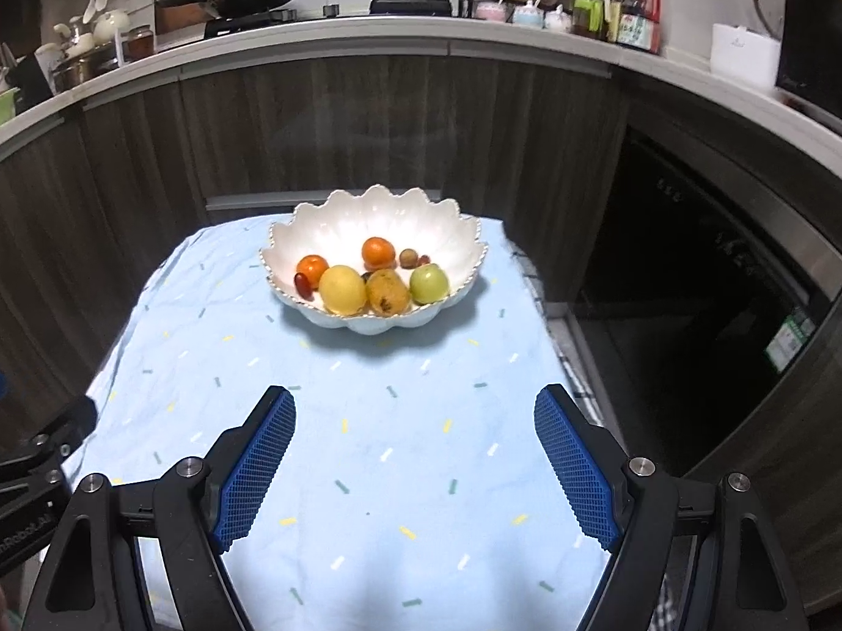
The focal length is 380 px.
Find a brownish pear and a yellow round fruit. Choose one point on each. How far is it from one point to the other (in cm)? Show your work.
Brownish pear: pixel (388, 292), depth ~ 42.8 cm
Yellow round fruit: pixel (342, 289), depth ~ 41.9 cm
Gap in the image plane ~ 5.1 cm
Depth gap = 42.8 - 41.9 = 0.9 cm
Straight-line distance = sqrt(gap in the image plane**2 + depth gap**2) = sqrt(5.1**2 + 0.9**2) = 5.2 cm
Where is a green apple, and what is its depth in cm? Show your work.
Location: (429, 284)
Opposite edges: (408, 288), (447, 279)
Span in the image = sqrt((447 - 408)**2 + (288 - 279)**2) = 40 px
Actual span ~ 4.8 cm
Depth = focal length * actual span / span in the image = 380 * 4.8 / 40 = 45.6 cm
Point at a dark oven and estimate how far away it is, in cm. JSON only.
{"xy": [715, 295], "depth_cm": 45.7}
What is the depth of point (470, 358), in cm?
40.5
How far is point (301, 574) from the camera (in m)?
0.22
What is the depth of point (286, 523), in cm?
25.7
